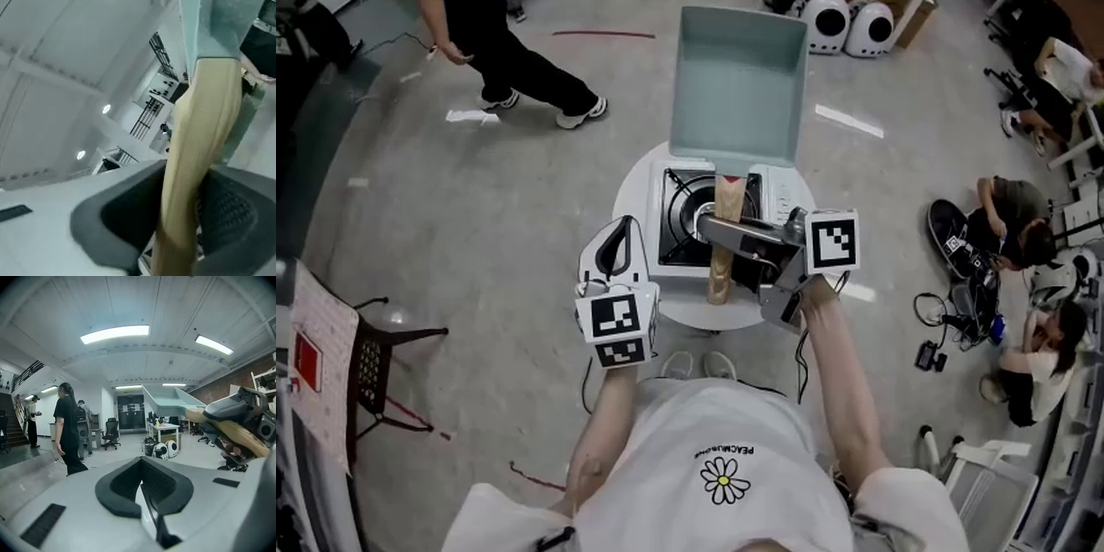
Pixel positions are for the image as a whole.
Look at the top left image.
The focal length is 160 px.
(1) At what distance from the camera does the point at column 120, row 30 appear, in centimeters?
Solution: about 235.2 cm
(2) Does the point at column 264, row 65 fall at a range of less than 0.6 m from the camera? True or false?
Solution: false
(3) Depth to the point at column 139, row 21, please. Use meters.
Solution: about 2.492 m
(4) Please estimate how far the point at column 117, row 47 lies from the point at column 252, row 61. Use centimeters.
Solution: about 245.6 cm
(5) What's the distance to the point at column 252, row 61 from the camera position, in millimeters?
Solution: about 817 mm
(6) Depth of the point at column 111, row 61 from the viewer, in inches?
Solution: about 110.9 in
